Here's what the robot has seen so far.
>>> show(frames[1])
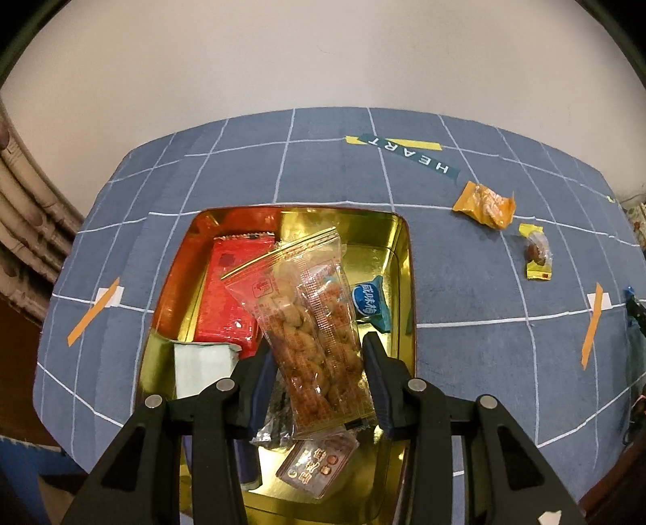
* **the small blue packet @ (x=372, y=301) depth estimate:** 17.1 centimeters.
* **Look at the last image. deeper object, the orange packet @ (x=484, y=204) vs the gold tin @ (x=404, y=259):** The orange packet.
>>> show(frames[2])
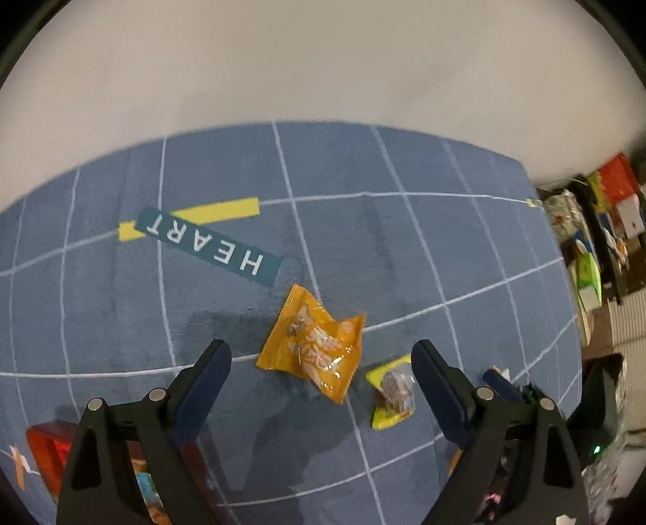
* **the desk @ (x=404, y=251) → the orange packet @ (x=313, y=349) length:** 13.4 centimeters.
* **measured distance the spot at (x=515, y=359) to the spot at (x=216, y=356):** 33.4 centimeters.
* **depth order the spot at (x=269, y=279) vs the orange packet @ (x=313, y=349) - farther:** The spot at (x=269, y=279).
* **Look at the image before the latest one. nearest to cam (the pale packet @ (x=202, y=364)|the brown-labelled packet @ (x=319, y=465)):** The brown-labelled packet.
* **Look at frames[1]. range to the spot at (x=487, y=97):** 28.0 centimeters.
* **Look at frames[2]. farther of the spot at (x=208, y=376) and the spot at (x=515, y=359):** The spot at (x=515, y=359).
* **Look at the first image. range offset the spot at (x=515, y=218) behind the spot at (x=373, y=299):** 5.6 centimeters.
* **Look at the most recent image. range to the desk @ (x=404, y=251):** 23.3 centimeters.
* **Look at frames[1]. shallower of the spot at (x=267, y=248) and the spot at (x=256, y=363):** The spot at (x=256, y=363).
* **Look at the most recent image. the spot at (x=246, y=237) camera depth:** 20.0 centimeters.
